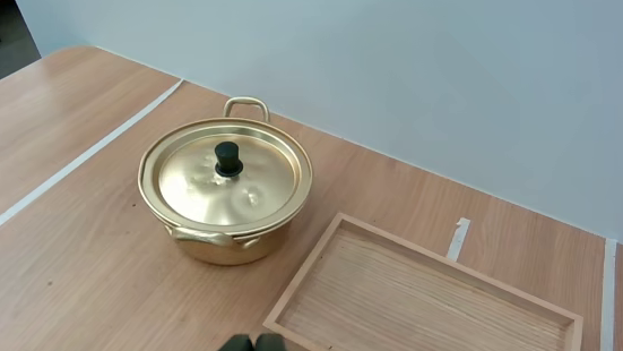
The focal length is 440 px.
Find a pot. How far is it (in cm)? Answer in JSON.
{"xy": [224, 186], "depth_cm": 41.8}
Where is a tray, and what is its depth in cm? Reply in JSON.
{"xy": [429, 333], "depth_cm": 40.8}
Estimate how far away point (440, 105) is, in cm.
50.2
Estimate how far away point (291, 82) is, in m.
0.575
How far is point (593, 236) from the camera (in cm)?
51.6
